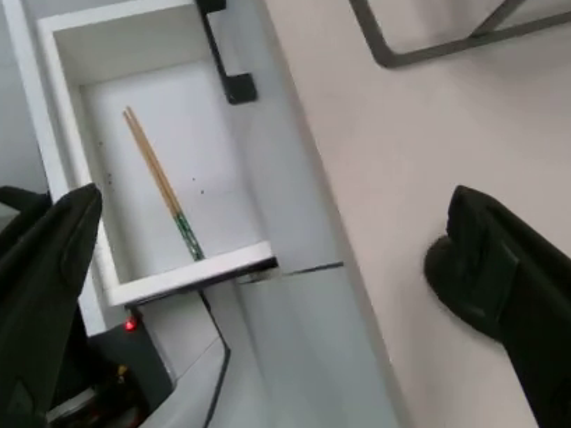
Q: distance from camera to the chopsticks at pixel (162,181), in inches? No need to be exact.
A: about 23 inches
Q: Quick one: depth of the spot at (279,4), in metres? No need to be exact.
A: about 0.22 metres
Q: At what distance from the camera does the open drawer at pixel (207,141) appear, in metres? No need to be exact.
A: about 0.61 metres
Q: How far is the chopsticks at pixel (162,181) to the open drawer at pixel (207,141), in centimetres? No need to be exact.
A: about 8 centimetres
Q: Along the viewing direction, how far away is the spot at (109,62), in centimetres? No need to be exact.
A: about 56 centimetres
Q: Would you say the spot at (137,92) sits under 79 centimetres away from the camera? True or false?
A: true
